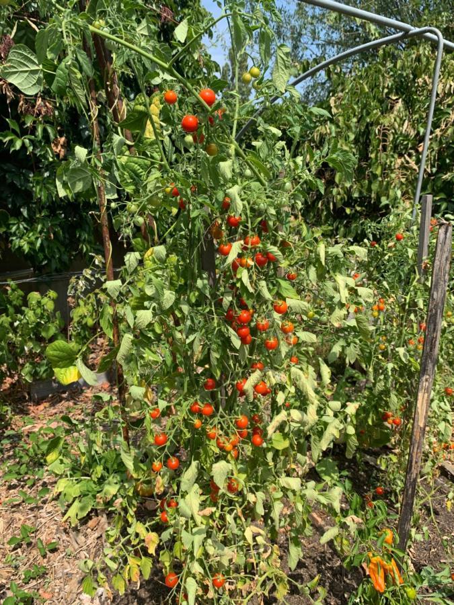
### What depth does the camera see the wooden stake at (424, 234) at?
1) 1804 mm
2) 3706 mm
1

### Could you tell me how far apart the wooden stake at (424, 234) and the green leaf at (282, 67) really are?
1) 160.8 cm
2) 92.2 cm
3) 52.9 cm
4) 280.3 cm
2

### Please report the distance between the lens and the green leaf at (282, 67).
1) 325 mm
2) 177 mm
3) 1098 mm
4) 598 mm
3

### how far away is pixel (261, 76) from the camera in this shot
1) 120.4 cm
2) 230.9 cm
1

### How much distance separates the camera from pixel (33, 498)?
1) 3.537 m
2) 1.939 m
2

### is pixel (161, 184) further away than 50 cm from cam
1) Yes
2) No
1

